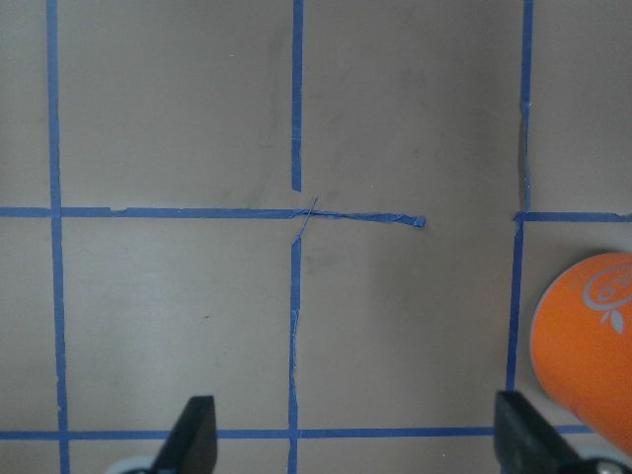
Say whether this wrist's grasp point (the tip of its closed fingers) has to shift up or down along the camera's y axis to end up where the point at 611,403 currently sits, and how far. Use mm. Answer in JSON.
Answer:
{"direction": "down", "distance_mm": 74}

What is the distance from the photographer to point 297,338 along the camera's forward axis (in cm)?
48.9

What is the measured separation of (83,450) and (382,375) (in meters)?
0.332

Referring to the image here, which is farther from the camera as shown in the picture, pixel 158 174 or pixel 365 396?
pixel 365 396

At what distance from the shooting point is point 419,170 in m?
0.478

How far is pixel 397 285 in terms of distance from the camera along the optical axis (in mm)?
489

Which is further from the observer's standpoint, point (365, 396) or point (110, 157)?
point (365, 396)

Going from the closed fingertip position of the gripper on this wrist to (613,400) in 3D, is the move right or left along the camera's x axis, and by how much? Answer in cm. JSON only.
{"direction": "right", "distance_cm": 22.3}

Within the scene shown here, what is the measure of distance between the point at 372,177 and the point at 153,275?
24.9cm

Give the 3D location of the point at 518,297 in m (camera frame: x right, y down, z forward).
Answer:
(0.218, 0.064, 0.496)

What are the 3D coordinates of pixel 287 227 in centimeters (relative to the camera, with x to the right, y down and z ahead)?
(-3.1, -1.1, 47.8)

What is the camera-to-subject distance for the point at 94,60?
0.453m

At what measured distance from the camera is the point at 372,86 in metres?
0.468

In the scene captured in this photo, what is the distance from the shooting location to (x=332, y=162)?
1.553 feet

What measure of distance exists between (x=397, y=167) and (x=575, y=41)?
22.5 centimetres

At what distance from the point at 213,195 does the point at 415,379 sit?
0.960ft

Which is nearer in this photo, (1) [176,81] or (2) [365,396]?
(1) [176,81]

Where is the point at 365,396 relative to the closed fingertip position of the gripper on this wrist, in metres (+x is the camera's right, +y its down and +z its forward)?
(0.041, 0.114, 0.338)

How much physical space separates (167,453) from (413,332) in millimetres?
410

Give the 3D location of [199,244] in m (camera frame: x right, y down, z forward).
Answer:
(-0.122, 0.006, 0.475)

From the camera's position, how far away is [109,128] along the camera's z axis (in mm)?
460

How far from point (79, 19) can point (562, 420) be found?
0.662 metres

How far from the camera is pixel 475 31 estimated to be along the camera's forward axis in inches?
18.37

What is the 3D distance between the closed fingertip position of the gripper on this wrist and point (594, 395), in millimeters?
323

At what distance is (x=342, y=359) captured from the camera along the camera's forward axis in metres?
0.494
